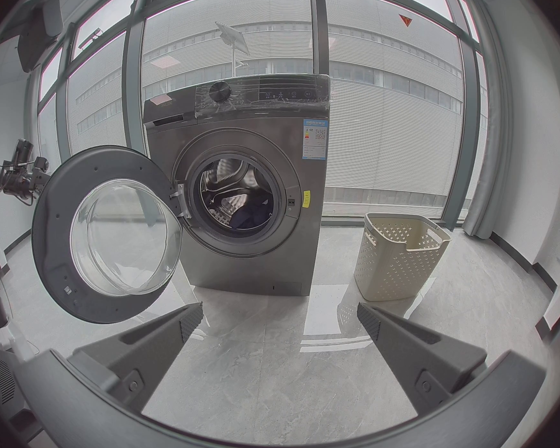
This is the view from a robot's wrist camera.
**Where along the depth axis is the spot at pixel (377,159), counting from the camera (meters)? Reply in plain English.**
The distance from the camera to the spot at pixel (377,159) is 1.105 m.

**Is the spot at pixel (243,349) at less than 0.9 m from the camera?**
yep

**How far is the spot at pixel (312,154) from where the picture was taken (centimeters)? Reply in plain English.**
The camera sees the spot at pixel (312,154) at a depth of 44.2 cm.

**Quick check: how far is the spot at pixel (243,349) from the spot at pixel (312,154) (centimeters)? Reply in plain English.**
distance from the spot at pixel (243,349) to the spot at pixel (312,154) is roughly 70.0 cm

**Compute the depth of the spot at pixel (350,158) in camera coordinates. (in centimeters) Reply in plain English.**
The depth of the spot at pixel (350,158) is 112.0 cm.

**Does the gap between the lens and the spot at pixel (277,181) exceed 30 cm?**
yep

